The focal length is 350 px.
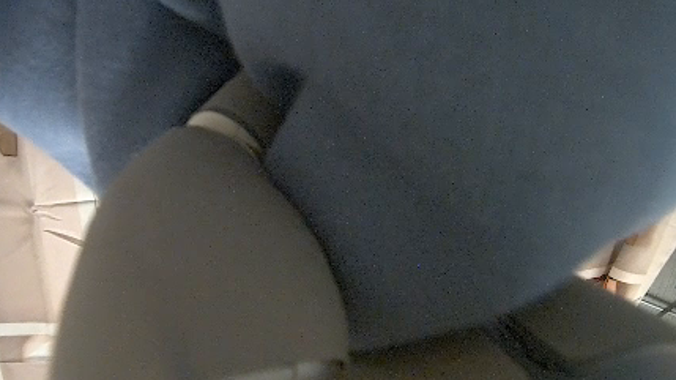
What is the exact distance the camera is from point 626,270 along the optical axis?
2.180ft

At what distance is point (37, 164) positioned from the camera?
0.354m

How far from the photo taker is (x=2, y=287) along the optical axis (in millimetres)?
368

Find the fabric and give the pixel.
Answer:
(492, 109)

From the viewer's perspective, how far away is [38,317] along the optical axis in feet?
1.275

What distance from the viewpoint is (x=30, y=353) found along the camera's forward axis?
1.293 feet

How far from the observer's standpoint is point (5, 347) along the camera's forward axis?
15.04 inches

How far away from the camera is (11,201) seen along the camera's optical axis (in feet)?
1.163

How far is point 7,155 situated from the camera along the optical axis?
343 mm

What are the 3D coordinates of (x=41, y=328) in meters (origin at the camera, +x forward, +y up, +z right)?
(0.393, -0.168, -0.393)

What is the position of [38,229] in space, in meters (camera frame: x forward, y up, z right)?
(0.368, -0.042, -0.362)
